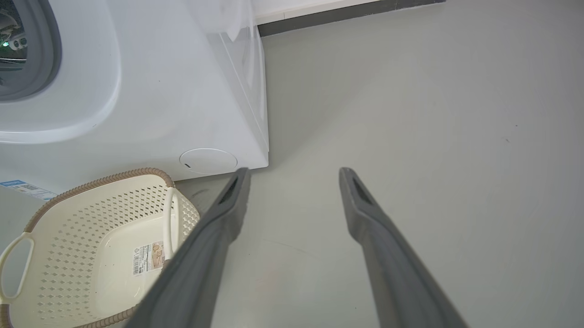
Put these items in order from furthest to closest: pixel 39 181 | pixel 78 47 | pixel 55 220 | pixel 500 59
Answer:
pixel 500 59 > pixel 39 181 > pixel 55 220 > pixel 78 47

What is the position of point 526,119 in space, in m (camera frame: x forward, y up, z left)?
(0.506, 0.099, -0.561)

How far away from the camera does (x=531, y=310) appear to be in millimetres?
332

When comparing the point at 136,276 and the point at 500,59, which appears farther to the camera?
the point at 500,59

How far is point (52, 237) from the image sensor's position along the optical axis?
413 millimetres

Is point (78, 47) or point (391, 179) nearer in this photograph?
point (78, 47)

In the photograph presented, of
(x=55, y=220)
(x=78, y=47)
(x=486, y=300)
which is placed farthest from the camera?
(x=55, y=220)

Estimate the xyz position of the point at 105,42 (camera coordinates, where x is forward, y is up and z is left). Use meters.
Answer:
(0.258, 0.141, 0.219)

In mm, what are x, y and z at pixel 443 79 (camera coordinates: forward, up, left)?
(605, 226, -420)

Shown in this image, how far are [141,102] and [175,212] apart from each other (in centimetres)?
17.3

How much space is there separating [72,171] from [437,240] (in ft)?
2.42

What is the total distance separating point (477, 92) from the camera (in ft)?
1.85

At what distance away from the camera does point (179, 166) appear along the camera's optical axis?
475 millimetres

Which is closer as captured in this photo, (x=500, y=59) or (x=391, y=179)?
(x=391, y=179)

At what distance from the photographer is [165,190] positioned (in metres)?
0.46

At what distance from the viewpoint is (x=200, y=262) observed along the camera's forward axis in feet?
0.22

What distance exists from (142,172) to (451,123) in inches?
26.88

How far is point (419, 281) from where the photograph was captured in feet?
0.20

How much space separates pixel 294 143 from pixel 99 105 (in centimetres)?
38.6

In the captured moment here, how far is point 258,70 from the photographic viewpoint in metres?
0.59

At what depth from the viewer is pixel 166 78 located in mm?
291

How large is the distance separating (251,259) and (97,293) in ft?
1.09

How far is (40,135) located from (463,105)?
0.89 metres
